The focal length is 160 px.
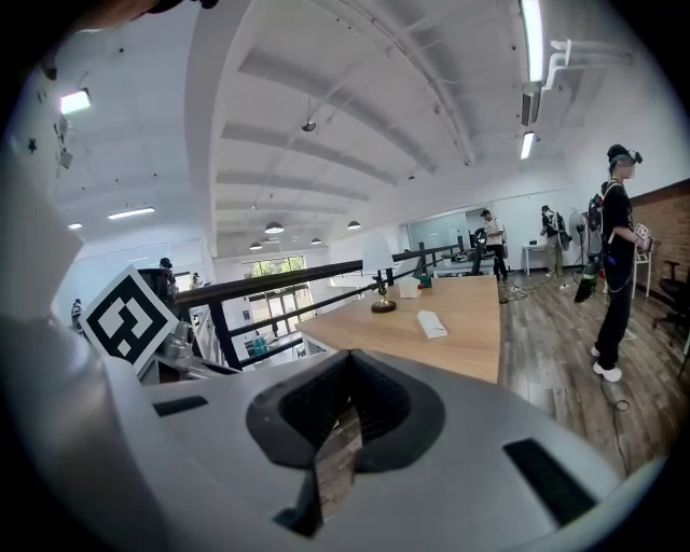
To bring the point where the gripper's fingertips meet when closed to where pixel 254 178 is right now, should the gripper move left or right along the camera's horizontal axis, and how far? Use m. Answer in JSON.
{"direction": "left", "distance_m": 2.455}

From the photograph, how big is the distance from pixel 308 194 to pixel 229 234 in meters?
3.586

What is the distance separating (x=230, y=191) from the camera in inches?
146.83

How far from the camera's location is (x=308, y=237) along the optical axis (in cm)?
662.4

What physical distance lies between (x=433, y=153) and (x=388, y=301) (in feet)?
16.156

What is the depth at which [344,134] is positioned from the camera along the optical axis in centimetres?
293.7

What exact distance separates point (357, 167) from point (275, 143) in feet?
7.703

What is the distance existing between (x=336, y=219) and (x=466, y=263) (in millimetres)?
5612

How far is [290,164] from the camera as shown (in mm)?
3600

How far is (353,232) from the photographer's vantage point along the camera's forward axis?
21.272ft

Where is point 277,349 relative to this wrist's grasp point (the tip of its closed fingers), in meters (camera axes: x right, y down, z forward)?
(-0.397, 0.389, 0.736)

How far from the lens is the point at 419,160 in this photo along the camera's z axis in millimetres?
3784

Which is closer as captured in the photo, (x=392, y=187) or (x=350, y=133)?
(x=350, y=133)

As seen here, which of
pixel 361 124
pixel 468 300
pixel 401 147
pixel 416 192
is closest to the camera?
pixel 468 300

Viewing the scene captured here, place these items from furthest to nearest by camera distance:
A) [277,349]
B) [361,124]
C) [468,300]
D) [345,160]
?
[345,160], [361,124], [277,349], [468,300]

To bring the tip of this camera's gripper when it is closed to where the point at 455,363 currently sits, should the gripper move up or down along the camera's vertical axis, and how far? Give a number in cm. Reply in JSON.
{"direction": "down", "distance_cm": 15.9}

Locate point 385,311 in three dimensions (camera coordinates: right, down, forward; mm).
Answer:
(181, 185, 768)

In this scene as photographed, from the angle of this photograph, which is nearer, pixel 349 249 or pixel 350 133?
pixel 350 133

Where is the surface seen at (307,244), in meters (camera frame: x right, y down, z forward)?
(-1.656, -1.182, 6.542)

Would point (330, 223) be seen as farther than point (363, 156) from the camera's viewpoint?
Yes

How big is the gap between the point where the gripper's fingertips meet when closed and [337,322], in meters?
0.654

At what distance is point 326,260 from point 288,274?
5.692m

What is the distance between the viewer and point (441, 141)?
3.055m

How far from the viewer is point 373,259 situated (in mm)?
761

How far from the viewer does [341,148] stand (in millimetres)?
3444

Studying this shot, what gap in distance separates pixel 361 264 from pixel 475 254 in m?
1.169

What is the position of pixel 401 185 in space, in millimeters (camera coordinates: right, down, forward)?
(1900, -3087, 5237)
